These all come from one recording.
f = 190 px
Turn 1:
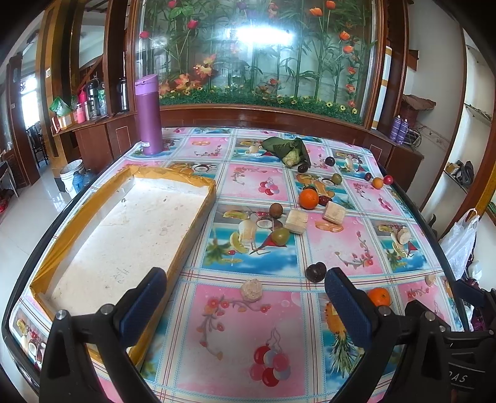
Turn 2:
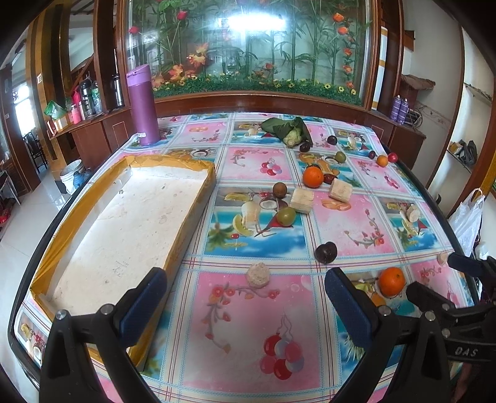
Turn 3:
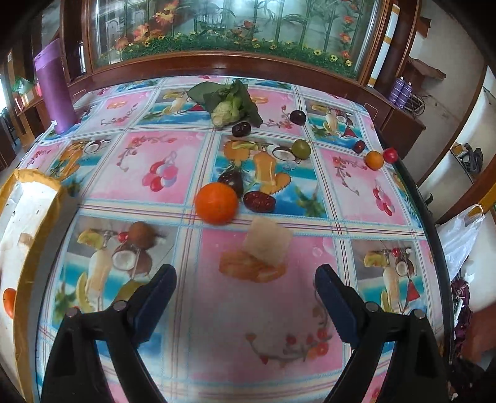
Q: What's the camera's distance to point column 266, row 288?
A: 0.141 m
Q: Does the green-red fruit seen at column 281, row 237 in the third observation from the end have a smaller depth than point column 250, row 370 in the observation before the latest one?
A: no
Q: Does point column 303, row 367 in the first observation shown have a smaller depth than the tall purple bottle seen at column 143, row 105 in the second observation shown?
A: yes
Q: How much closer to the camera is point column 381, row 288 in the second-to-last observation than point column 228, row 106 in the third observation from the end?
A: 0.957 m
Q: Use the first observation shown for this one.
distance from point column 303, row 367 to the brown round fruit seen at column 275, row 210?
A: 0.221 m
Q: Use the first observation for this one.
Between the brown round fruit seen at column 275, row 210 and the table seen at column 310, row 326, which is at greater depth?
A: the brown round fruit
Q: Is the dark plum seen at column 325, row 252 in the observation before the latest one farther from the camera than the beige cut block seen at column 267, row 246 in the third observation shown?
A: yes
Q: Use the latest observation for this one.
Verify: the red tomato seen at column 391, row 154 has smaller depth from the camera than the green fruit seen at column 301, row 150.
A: no
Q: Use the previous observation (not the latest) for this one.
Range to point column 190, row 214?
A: 0.210 m
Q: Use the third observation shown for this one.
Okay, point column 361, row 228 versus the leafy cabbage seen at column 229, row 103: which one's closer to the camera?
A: point column 361, row 228
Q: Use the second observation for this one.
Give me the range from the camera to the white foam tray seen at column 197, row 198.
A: 0.226 m
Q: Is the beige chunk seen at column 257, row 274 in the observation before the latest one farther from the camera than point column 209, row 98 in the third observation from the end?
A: no
